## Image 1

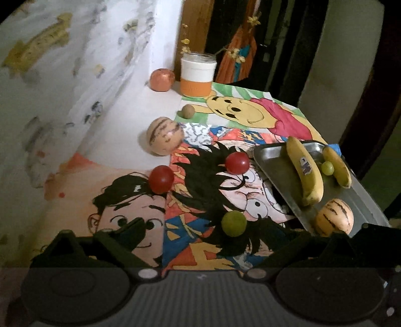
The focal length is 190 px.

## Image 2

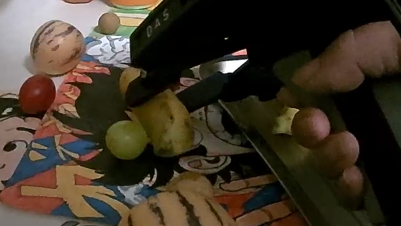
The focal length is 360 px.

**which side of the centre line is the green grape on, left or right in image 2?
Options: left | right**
left

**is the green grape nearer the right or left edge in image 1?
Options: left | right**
right

